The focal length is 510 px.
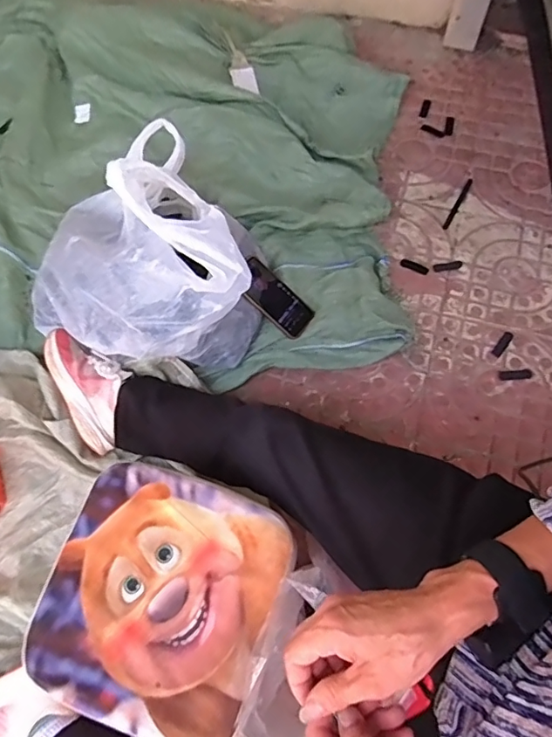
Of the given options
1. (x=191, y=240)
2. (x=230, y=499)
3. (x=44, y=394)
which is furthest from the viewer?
(x=44, y=394)

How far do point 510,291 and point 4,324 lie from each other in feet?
3.277

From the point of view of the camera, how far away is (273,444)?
61.2cm

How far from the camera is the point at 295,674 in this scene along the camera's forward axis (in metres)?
0.355

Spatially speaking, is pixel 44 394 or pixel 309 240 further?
pixel 309 240

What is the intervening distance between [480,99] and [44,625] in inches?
52.49

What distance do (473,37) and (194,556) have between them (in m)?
1.326

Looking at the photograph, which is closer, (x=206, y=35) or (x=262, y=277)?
(x=262, y=277)

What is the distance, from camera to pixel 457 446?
0.878 meters

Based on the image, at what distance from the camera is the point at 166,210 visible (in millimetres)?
1029

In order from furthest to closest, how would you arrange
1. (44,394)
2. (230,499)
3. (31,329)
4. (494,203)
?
(494,203) > (31,329) > (44,394) > (230,499)

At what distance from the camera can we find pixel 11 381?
905 mm

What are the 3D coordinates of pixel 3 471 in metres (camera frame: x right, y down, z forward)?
(-0.479, 0.181, 0.895)

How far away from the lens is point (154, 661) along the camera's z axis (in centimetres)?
55.7

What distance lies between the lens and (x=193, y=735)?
52.4 cm

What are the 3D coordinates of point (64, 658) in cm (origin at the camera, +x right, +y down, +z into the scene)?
(-23.1, 31.6, 55.6)

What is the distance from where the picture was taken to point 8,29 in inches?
50.94

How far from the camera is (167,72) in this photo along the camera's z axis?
1.150 meters

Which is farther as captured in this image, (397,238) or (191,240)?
(397,238)

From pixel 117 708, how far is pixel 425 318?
778mm

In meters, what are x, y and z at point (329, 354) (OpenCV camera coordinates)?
(0.098, -0.027, 0.945)

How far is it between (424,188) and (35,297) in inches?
32.75

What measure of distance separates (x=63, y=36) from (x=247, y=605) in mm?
1325
